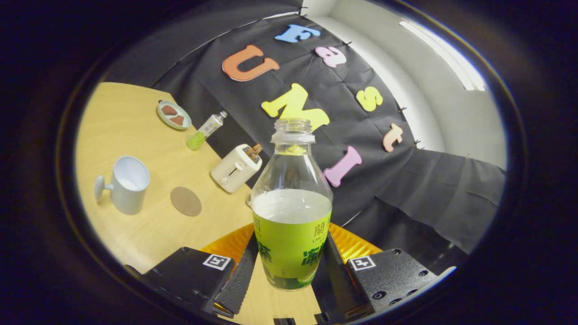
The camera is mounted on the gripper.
The spot at column 253, row 84 has a depth from the camera of 685mm.
Out of the spot at column 286, row 199 and the spot at column 334, row 162, the one further from the camera is the spot at column 334, row 162.
Checking the spot at column 315, row 186 against the spot at column 237, row 76, the farther from the camera turns out to be the spot at column 237, row 76.
Seen from the camera, of the spot at column 264, row 68 and the spot at column 300, row 176 the further one is the spot at column 264, row 68.
The vector from the bottle at column 291, row 212 to the spot at column 300, row 176 has a length of 26mm.
The bottle at column 291, row 212 has a depth from the camera of 83mm.
Going straight from the spot at column 237, row 76 to the spot at column 264, row 68 covers 174mm.
